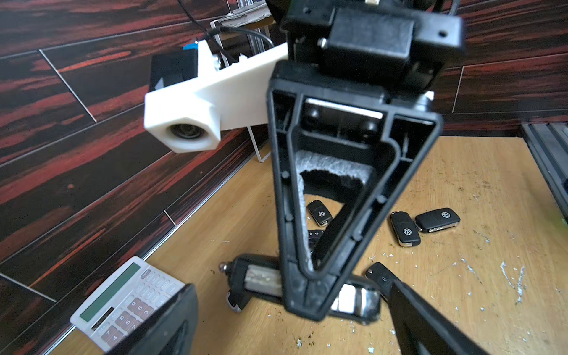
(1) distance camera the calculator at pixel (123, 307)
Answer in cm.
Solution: 34.1
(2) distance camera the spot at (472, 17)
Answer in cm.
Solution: 42.7
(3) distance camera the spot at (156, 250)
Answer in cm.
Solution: 45.7
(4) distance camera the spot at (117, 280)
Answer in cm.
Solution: 37.3
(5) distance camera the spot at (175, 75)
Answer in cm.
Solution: 10.2
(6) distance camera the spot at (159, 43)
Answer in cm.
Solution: 45.0
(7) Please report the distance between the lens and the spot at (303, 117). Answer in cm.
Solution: 7.8
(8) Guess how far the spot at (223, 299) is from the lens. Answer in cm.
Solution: 33.4
